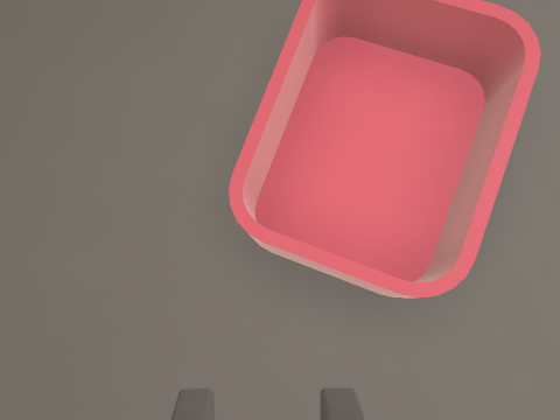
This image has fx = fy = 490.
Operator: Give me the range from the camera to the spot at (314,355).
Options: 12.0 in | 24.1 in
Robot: 12.0 in
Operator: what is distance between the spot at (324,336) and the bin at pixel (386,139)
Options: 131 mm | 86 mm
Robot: 131 mm
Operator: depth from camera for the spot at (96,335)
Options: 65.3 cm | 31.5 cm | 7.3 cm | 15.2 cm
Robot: 31.5 cm
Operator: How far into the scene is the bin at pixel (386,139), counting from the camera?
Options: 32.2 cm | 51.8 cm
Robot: 32.2 cm
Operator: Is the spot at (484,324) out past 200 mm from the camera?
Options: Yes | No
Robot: Yes
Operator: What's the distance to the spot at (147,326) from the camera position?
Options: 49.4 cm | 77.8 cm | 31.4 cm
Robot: 31.4 cm
